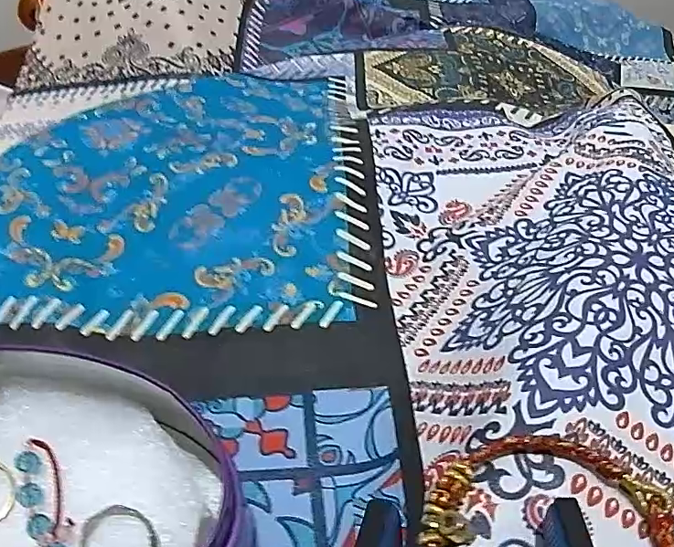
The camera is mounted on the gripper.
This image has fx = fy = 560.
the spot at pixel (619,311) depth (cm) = 15.3
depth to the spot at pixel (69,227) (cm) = 22.5
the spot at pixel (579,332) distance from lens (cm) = 14.7
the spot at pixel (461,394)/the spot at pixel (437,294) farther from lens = spot at pixel (437,294)
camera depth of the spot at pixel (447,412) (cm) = 15.6
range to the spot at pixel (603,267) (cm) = 16.6
